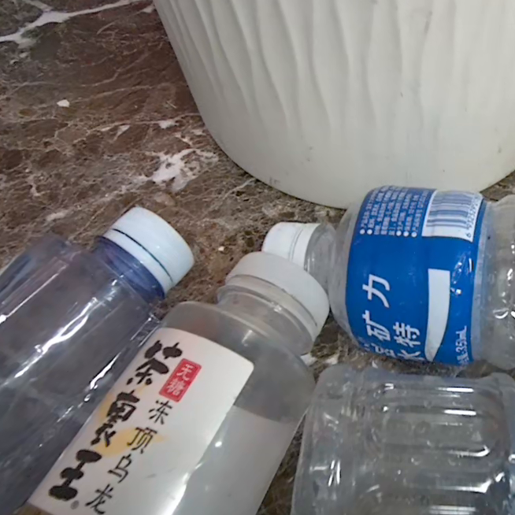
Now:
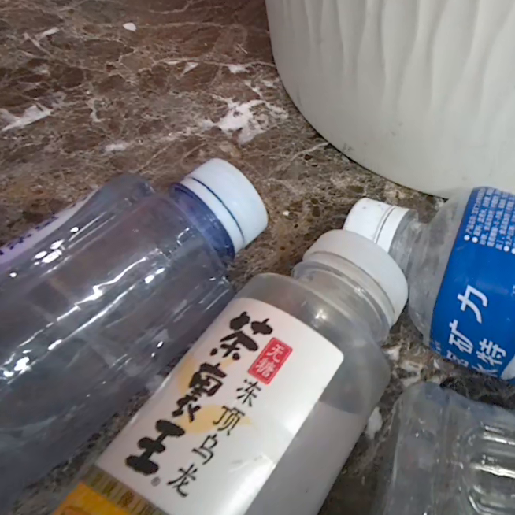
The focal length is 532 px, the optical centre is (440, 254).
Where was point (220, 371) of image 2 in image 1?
[134, 397]
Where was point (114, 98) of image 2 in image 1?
[52, 171]
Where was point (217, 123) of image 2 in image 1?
[151, 177]
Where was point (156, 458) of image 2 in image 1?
[75, 484]
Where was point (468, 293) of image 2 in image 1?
[371, 281]
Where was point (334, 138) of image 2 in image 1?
[258, 172]
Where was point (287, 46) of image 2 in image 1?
[200, 96]
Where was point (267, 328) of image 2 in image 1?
[177, 351]
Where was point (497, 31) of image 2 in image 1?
[367, 43]
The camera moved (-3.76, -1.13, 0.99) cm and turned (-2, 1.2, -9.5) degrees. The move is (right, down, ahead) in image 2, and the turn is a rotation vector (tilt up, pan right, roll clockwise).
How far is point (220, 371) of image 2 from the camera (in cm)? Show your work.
Match in image 1: (134, 397)
Lens distortion: small, but non-square pixels can throw off triangulation
Depth by eye ≈ 14.4 cm
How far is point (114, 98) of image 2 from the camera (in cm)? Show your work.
Match in image 1: (52, 171)
Lens distortion: small, but non-square pixels can throw off triangulation
Depth by eye ≈ 25.6 cm
